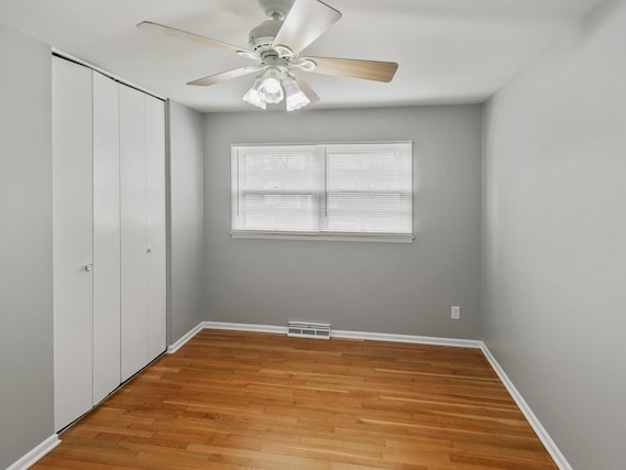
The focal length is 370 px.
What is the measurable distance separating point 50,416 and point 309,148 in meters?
2.98

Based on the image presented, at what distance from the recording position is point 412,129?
3639 mm

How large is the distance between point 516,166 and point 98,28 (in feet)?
9.04

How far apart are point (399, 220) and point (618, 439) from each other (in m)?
2.44

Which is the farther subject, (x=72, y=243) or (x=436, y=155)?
(x=436, y=155)

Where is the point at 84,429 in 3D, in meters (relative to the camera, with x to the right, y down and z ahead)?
(-1.45, 1.24, 2.40)

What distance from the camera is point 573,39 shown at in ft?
6.15

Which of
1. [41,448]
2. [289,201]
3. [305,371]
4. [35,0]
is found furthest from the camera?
[289,201]

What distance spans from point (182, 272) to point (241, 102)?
5.75 ft

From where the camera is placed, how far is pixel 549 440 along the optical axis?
6.96ft

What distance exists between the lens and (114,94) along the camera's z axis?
276cm

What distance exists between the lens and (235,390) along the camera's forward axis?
9.42 feet

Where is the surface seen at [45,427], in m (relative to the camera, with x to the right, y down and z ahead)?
(-1.56, 1.13, 2.22)

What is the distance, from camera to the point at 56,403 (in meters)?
2.32

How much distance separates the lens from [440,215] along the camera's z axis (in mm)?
3634

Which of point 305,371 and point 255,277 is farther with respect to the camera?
point 255,277

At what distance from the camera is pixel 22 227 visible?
2.06 metres

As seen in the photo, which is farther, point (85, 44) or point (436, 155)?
point (436, 155)

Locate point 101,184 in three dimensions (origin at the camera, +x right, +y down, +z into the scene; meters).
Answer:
(-1.47, -0.35, 2.64)

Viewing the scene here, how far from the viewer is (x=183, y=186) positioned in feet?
12.1

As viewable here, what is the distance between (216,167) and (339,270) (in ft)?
5.70

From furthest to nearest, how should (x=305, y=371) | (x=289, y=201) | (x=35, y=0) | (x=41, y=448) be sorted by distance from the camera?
(x=289, y=201) → (x=305, y=371) → (x=41, y=448) → (x=35, y=0)

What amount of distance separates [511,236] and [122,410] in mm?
3071
